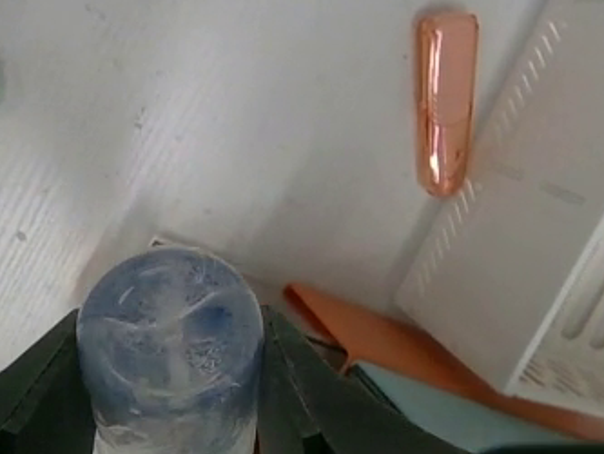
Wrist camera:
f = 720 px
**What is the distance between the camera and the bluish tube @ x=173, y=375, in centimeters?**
11.1 cm

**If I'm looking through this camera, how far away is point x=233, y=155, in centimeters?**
31.6 cm

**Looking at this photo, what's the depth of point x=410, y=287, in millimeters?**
367 mm

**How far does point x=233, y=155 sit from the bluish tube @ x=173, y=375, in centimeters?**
21.2 cm

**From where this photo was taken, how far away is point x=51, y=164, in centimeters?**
28.7 cm

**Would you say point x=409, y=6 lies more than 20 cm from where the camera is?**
yes

